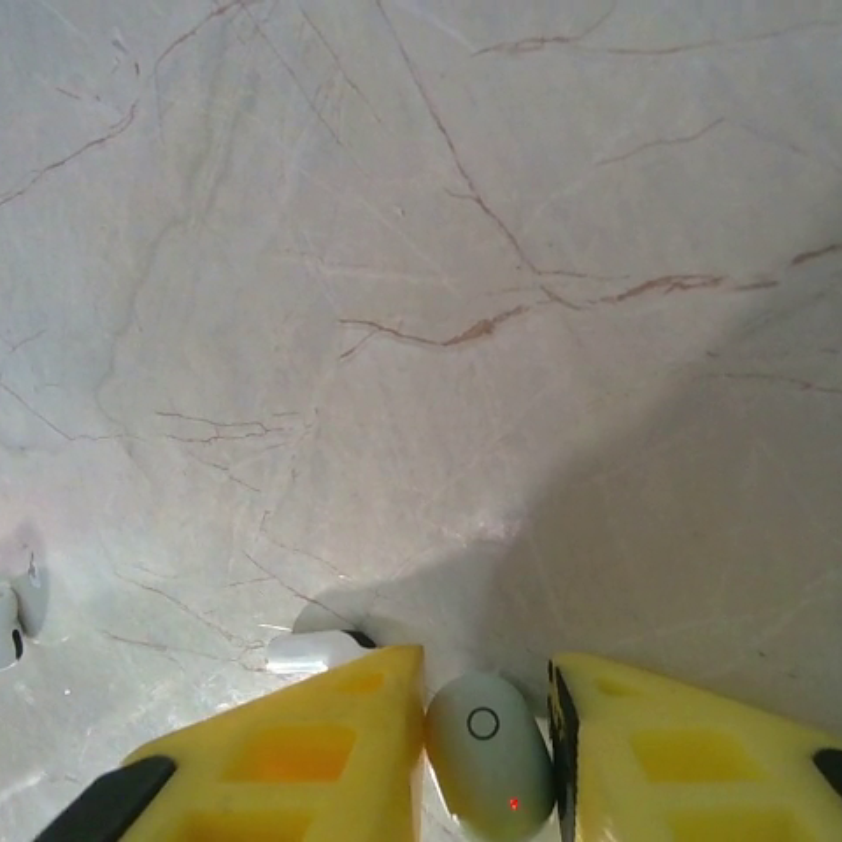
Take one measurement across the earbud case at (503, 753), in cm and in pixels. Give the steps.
Physical size ~ 1.4 cm
Endpoints: (437, 781), (543, 738)
Size in the image = sqrt((543 - 437)**2 + (781 - 738)**2) = 114 px
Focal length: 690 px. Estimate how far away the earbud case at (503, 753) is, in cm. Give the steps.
Depth = focal length * physical size / size in the image = 690 * 1.4 / 114 = 8.5 cm
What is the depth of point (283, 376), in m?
0.107
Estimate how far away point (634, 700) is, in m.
0.074
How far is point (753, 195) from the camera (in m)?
0.065
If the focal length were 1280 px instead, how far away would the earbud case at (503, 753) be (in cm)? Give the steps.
Depth = focal length * physical size / size in the image = 1280 * 1.4 / 114 = 15.7 cm
